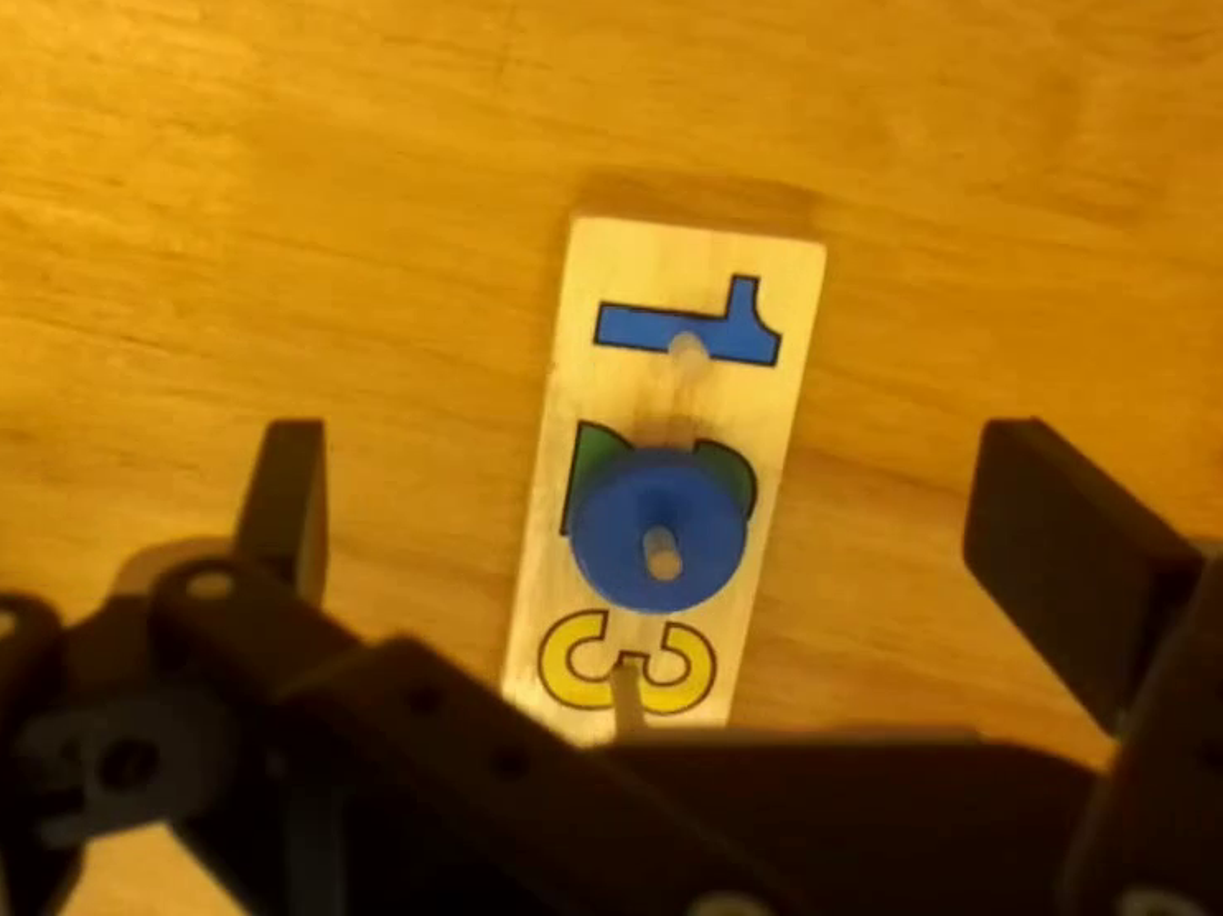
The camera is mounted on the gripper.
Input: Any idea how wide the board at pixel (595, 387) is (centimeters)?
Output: 5.4 cm
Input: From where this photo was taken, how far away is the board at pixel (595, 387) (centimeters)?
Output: 26.5 cm, roughly.
